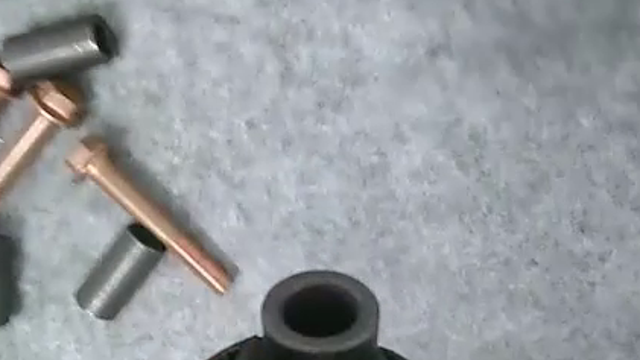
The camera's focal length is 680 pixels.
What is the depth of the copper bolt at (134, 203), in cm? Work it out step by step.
True span ≈ 7.2 cm
Opposite edges: (78, 147), (223, 292)
Apparent span = √((223 - 78)² + (292 - 147)²) = 205 px
Depth = focal length × true span / apparent span = 680 × 7.2 / 205 = 23.9 cm
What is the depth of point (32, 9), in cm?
25.2
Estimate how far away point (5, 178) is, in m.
0.25
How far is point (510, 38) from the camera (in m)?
0.24
